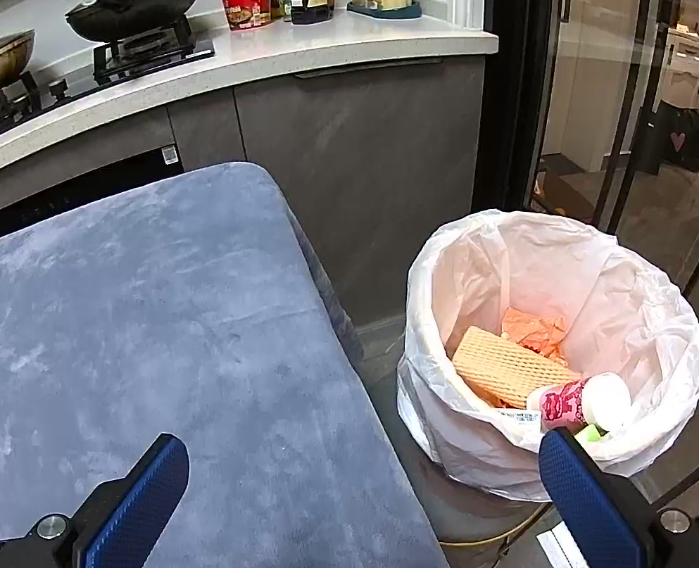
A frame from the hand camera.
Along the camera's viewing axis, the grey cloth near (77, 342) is 29.9 centimetres out.
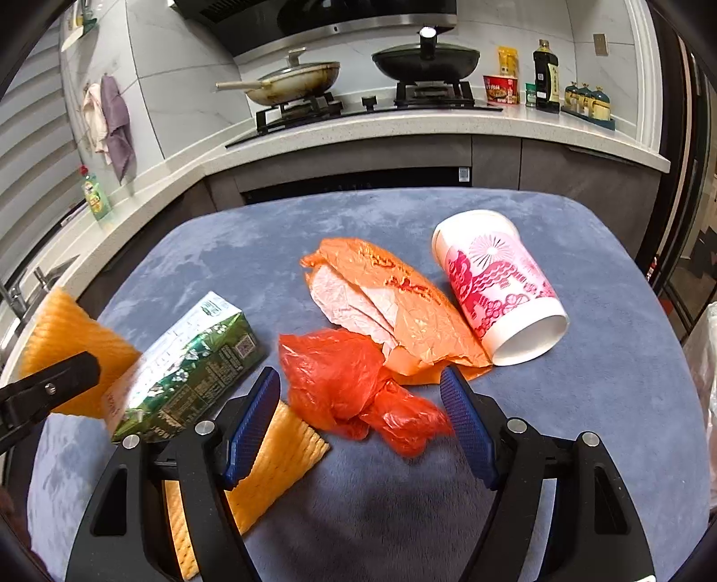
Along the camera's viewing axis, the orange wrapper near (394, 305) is 14.3 centimetres out.
